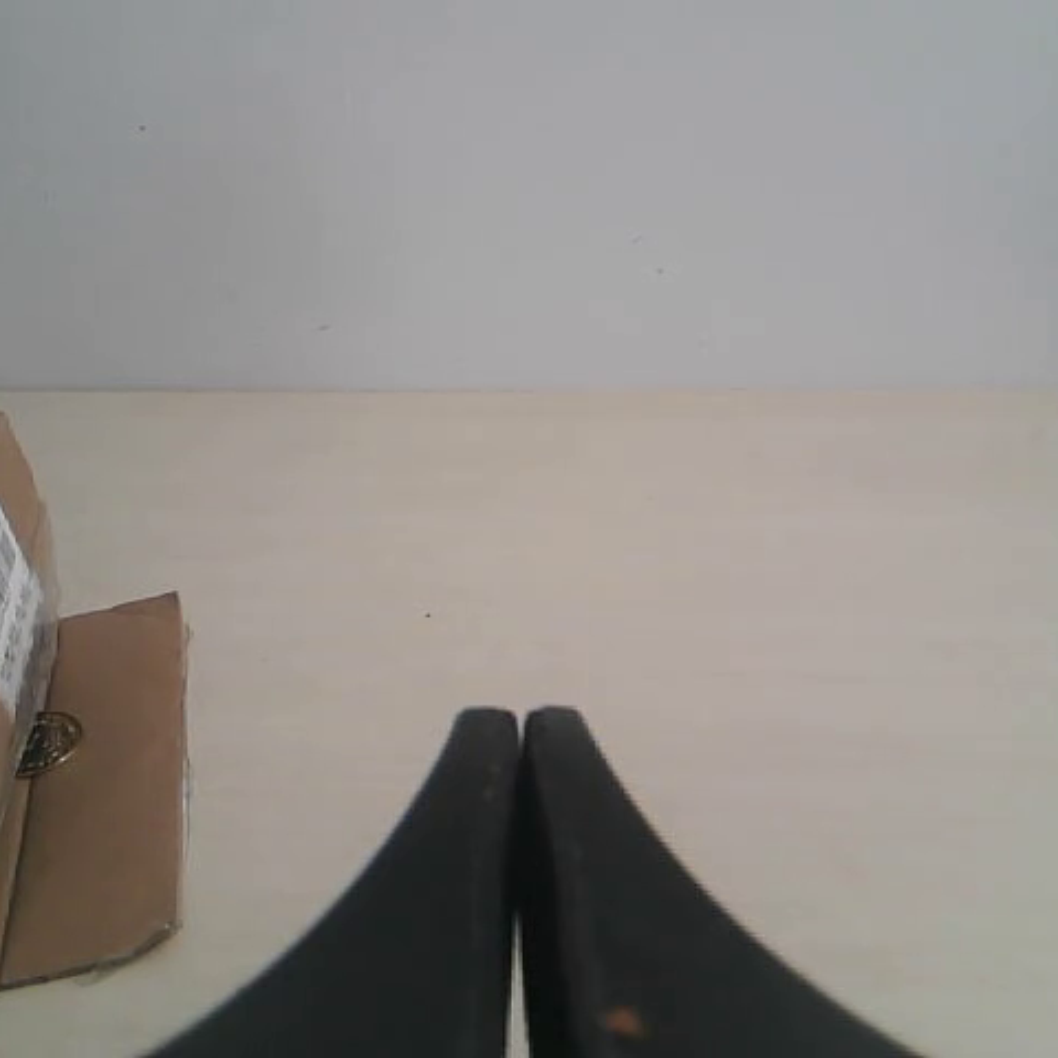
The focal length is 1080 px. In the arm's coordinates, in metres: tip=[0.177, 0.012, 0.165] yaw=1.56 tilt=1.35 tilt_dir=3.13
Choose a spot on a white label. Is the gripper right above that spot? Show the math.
White label: pixel (1, 594)
Going straight down, the gripper lands: below the picture
Offset right in the picture ≈ -0.167 m
Offset up in the picture ≈ 0.201 m
Picture right, in the arm's axes = (cos(yaw), sin(yaw)) = (cos(1.56), sin(1.56)) = (0.011, 1.000)
Picture up, in the arm's axes = (-sin(yaw), cos(yaw)) = (-1.000, 0.011)
Move = offset right × picture right + offset up × picture up = -0.167 × (0.011, 1.000) + 0.201 × (-1.000, 0.011) = (-0.203, -0.165) m
Target = tip + move = (0.177, 0.012) + (-0.203, -0.165) = (-0.026, -0.153) m
Distance to move = √((-0.203)² + (-0.165)²) = 0.262 m
Lined up (within 0.02 m)? 0.262 ≥ 0.02, so no
